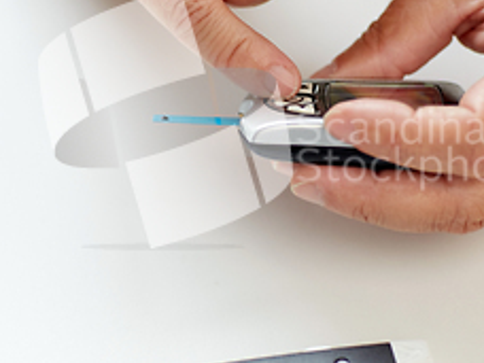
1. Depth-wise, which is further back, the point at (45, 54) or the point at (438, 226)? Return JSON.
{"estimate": "point at (45, 54)"}
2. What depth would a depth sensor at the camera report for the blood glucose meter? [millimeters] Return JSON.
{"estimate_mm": 446}
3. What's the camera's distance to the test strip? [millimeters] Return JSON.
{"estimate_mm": 486}
